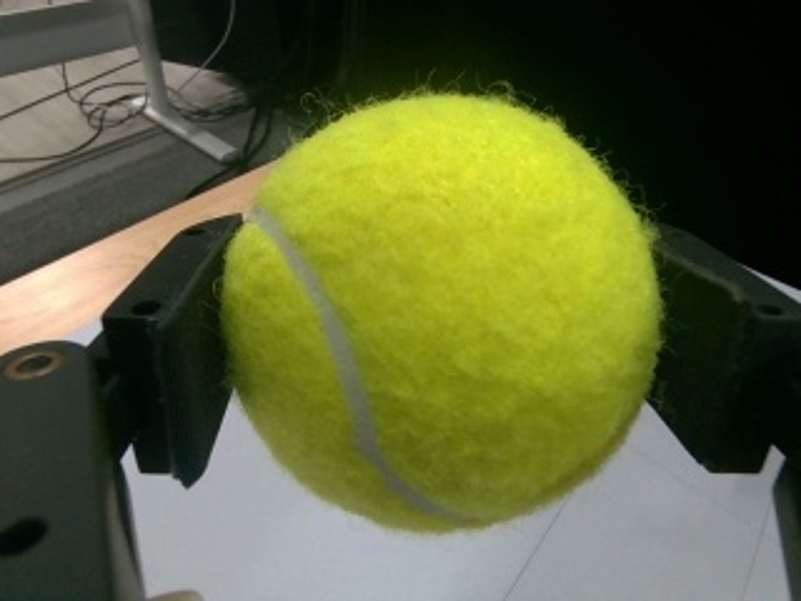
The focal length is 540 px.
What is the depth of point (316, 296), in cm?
7.6
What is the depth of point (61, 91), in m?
1.977
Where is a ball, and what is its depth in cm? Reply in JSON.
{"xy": [441, 309], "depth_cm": 7.0}
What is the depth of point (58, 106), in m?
1.888
